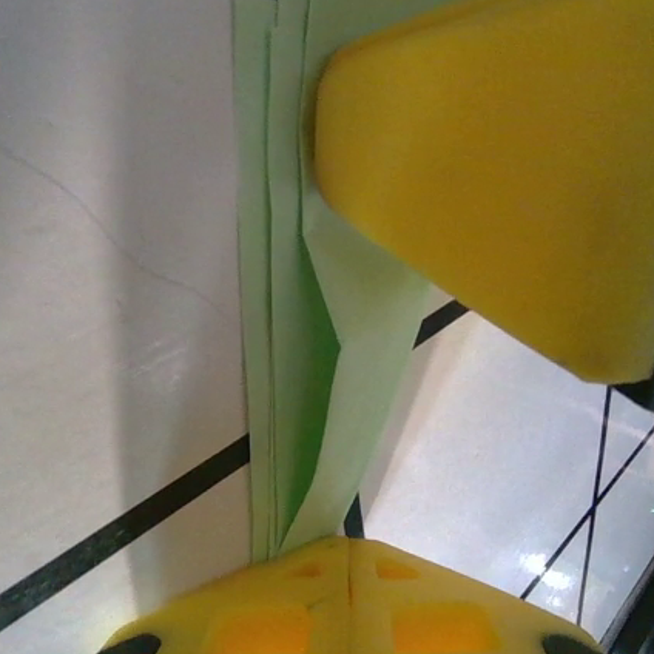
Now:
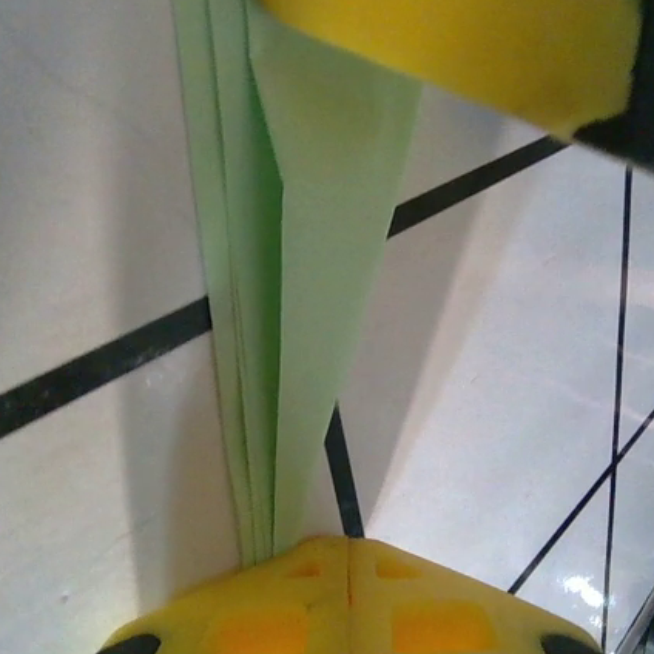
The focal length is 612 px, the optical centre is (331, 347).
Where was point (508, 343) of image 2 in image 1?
[505, 411]
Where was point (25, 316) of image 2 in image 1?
[106, 460]
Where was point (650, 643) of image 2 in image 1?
out of view
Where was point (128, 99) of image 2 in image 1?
[198, 268]
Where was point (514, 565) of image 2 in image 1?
hidden
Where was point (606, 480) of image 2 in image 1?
[586, 514]
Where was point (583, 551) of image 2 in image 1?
[561, 578]
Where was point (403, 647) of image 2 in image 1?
on the gripper
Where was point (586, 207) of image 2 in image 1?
hidden
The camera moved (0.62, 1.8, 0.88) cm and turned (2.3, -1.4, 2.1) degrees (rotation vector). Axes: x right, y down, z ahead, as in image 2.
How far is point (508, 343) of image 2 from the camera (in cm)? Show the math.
Match in image 1: (505, 411)
Lens distortion: small
Corrected for the turn = (505, 411) rotated by (-2.3, 1.4, -2.1) degrees = (525, 430)
Parallax in y = 430 - 343 = 87 px
Pixels from centre = 430 - 347 = 83 px
Depth = (focal length · move down - pixels from centre · move ahead) / parallax = (612 · 1.8 - 83 · 0.88) / 87 = (1101.6 - 73.04) / 87 = 1028.56 / 87 = 11.8 cm
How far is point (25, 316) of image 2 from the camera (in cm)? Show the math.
Match in image 1: (106, 460)
Lens distortion: small
Corrected for the turn = (106, 460) rotated by (-2.3, 1.4, -2.1) degrees = (126, 492)
Parallax in y = 492 - 316 = 176 px
Pixels from centre = 492 - 347 = 145 px
Depth = (focal length · move down - pixels from centre · move ahead) / parallax = (612 · 1.8 - 145 · 0.88) / 176 = (1101.6 - 127.6) / 176 = 974 / 176 = 5.5 cm
